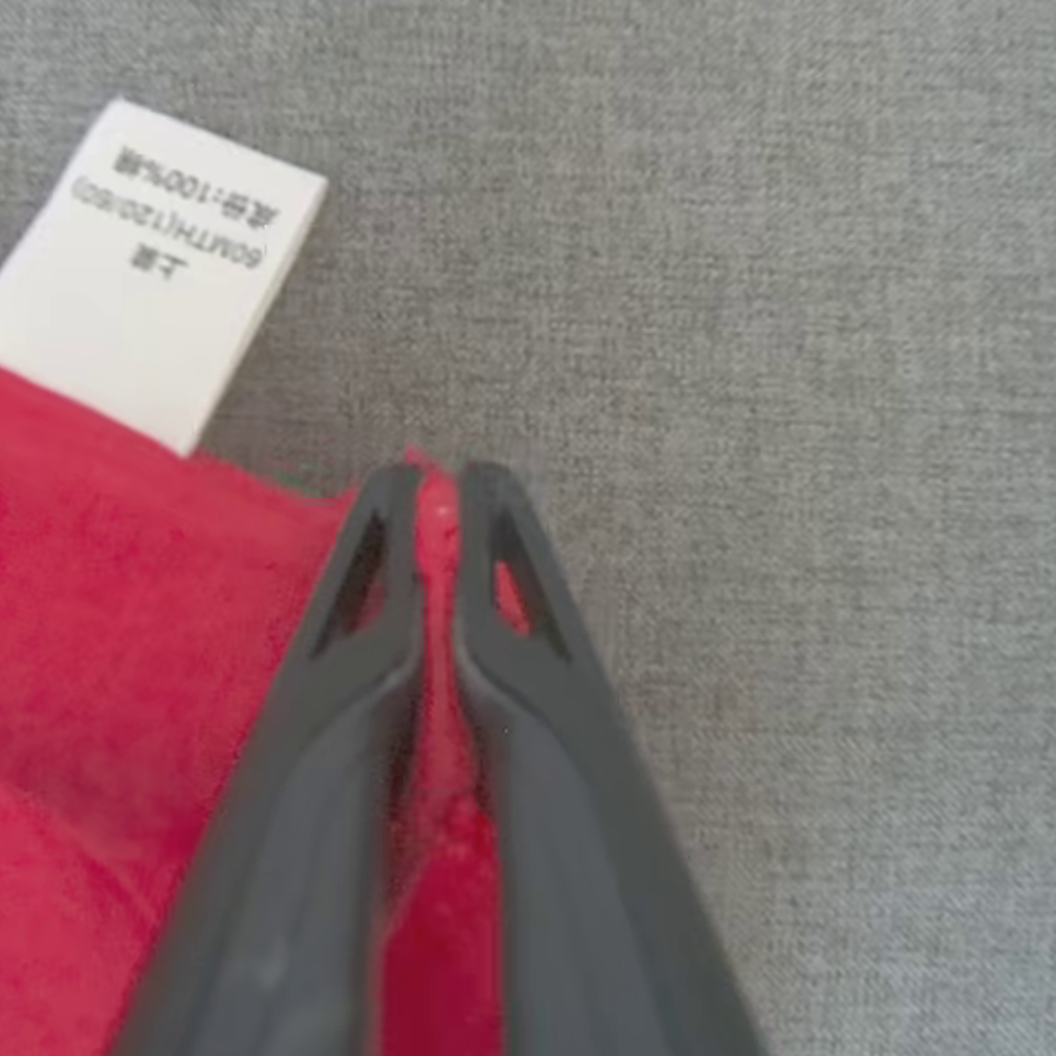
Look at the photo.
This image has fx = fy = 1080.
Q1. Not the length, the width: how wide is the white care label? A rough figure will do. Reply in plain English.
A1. Somewhere near 3 centimetres.

